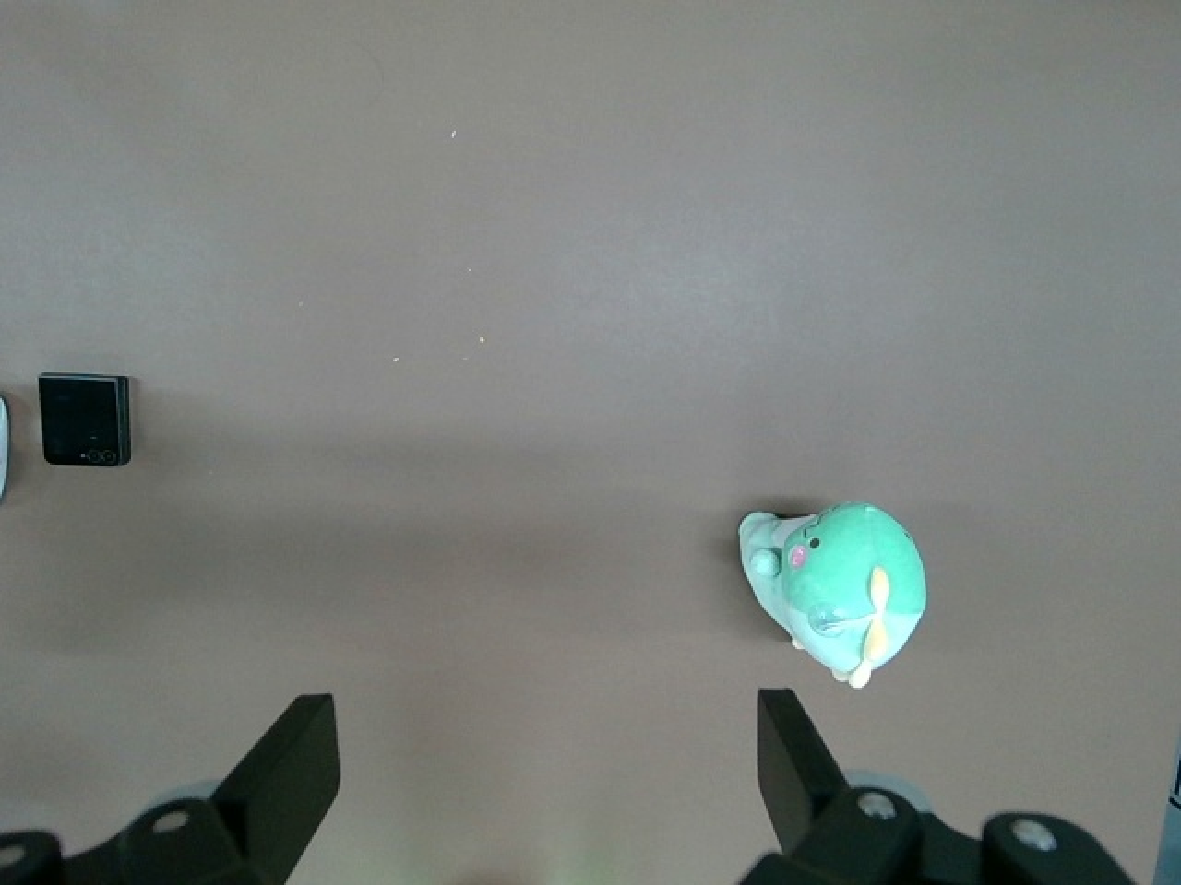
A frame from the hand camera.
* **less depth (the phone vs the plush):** The plush
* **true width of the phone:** 8 cm
